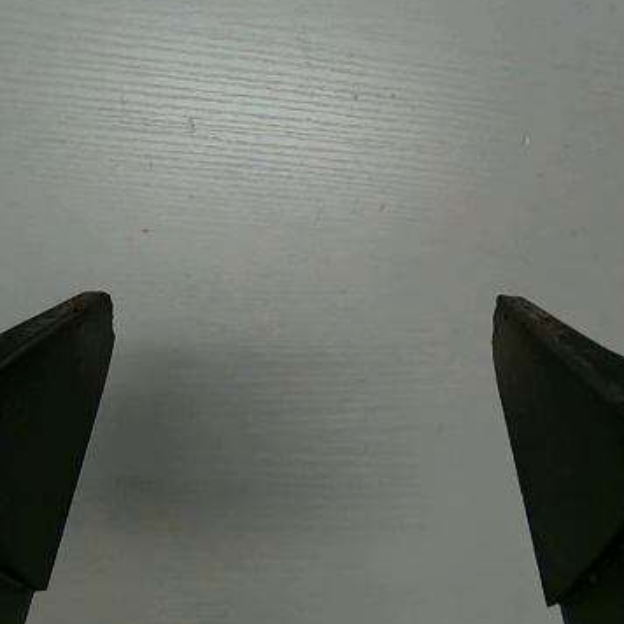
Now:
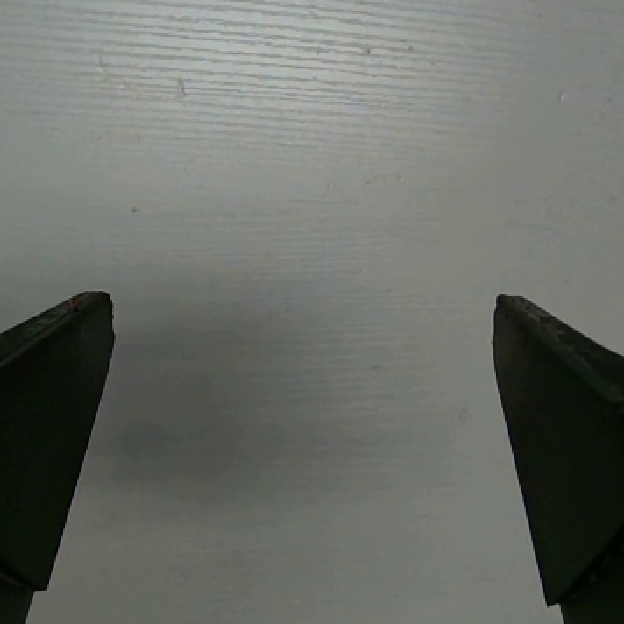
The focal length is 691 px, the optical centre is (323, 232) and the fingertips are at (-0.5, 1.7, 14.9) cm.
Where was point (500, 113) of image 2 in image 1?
[471, 153]
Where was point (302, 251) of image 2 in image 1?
[294, 272]
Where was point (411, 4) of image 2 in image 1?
[393, 57]
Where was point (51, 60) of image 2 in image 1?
[78, 96]
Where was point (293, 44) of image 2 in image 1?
[291, 89]
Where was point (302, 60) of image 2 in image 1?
[298, 103]
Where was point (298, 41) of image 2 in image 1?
[295, 86]
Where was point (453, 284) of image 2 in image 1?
[432, 307]
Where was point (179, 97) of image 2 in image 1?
[189, 132]
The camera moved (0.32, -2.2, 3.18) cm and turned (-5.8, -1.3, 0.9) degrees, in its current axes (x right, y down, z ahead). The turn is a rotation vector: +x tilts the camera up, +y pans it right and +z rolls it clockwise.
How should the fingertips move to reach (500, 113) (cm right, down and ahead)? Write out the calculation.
Match in image 1: (471, 153)
Lens distortion: small
Without the rotation = (471, 153) rotated by (5.8, 1.3, -0.9) degrees = (488, 78)
Disparity in y = 78 − 113 = -35 px
Pixels from centre = 78 − 232 = -154 px
Depth = (focal length × move down − pixels from centre × move ahead) ÷ disparity = (691 × (-2.2) − (-154) × 3.18) ÷ (-35) = (-1520.2 − (-489.72)) ÷ (-35) = -1030.48 ÷ (-35) = 29.4 cm
Right of the camera = (x − centre x) × depth ÷ focal length = (500 − 323) × 29.4 ÷ 691 = 7.5 cm
Down from the camera = (y − centre y) × depth ÷ focal length = (113 − 232) × 29.4 ÷ 691 = -5.1 cm
From the fingertips = (right, down, depth) − fingertips = (7.5, -5.1, 29.4) − (-0.5, 1.7, 14.9) = (8.0, -6.8, 14.5) cm
If I closed now, would that point be between the fingertips? no
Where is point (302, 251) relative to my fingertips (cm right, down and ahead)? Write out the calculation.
Match in image 1: (294, 272)
Lens distortion: small
Without the rotation = (294, 272) rotated by (5.8, 1.3, -0.9) degrees = (310, 202)
Disparity in y = 202 − 251 = -49 px
Pixels from centre = 202 − 232 = -30 px
Depth = (focal length × move down − pixels from centre × move ahead) ÷ disparity = (691 × (-2.2) − (-30) × 3.18) ÷ (-49) = (-1520.2 − (-95.4)) ÷ (-49) = -1424.8 ÷ (-49) = 29.1 cm
Right of the camera = (x − centre x) × depth ÷ focal length = (302 − 323) × 29.1 ÷ 691 = -0.9 cm
Down from the camera = (y − centre y) × depth ÷ focal length = (251 − 232) × 29.1 ÷ 691 = 0.8 cm
From the fingertips = (right, down, depth) − fingertips = (-0.9, 0.8, 29.1) − (-0.5, 1.7, 14.9) = (-0.4, -0.9, 14.2) cm
If I closed now, would that point be between the fingertips? no
